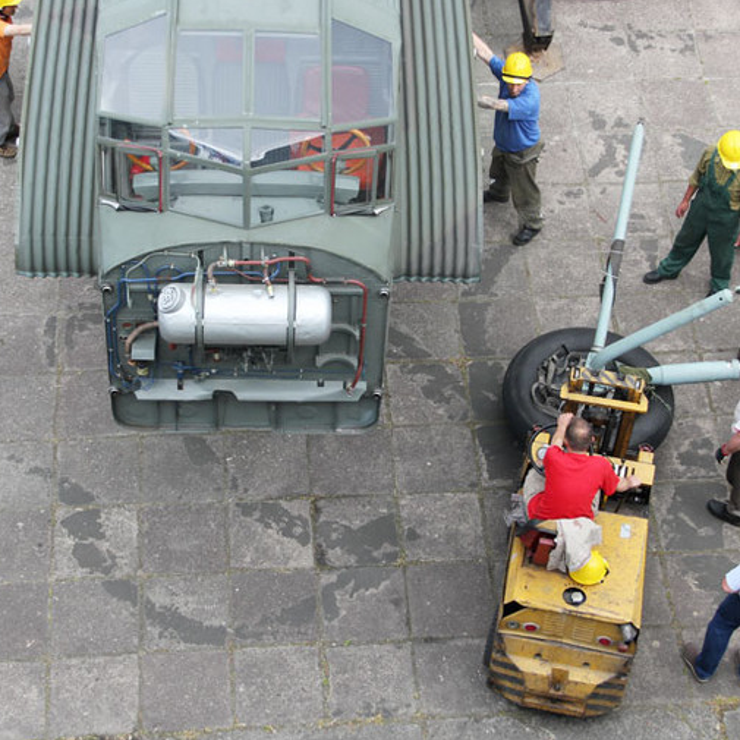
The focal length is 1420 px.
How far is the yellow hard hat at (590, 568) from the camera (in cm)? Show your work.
Edges: (577, 584), (604, 557)
True span ~ 21.8 cm
Span in the image = sqrt((604 - 577)**2 + (584 - 557)**2) = 38 px
Depth = focal length * true span / span in the image = 1420 * 21.8 / 38 = 814.6 cm
